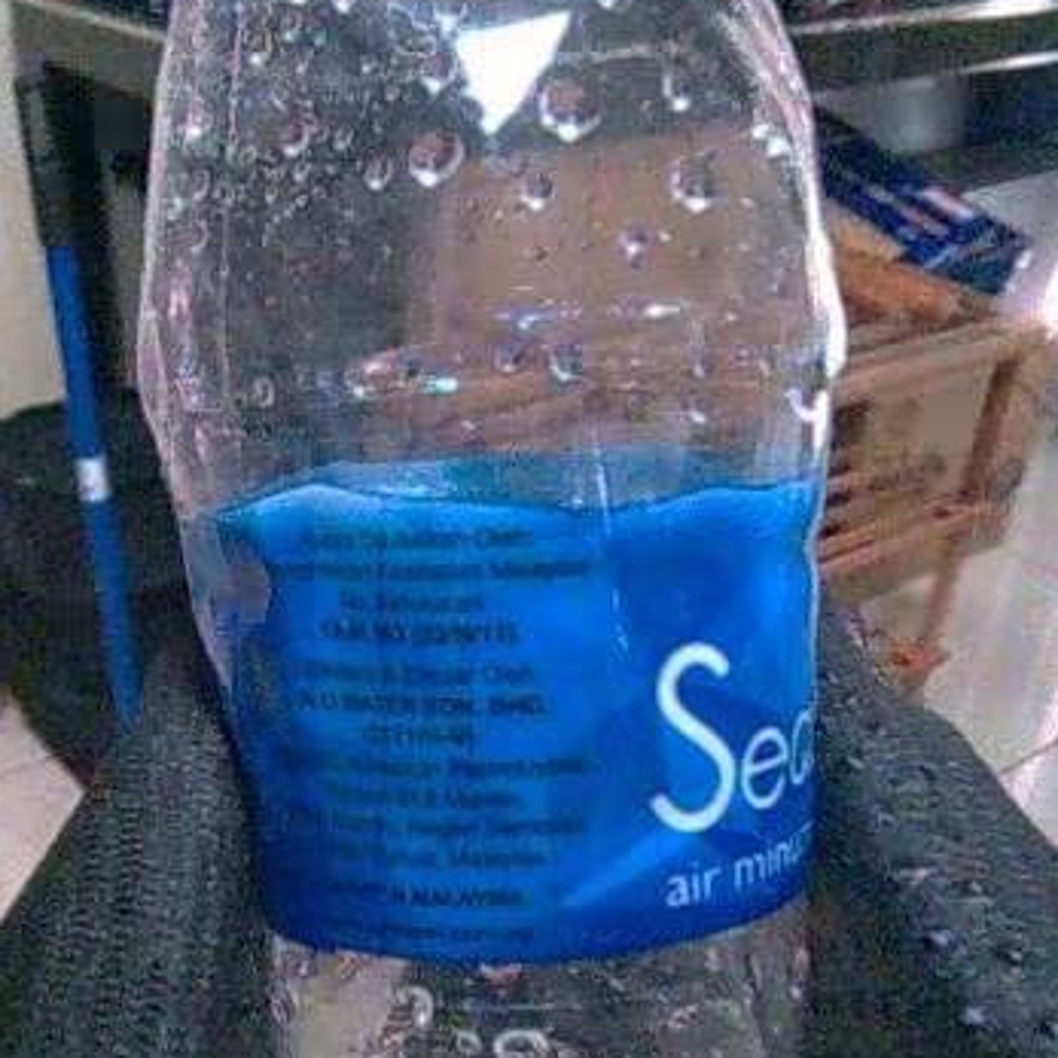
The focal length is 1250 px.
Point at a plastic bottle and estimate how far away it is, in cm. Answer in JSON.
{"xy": [486, 596], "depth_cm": 6.6}
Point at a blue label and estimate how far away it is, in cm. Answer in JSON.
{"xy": [525, 718], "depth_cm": 6.6}
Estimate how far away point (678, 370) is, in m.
0.07
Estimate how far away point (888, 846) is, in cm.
7.0
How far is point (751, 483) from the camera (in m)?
0.07
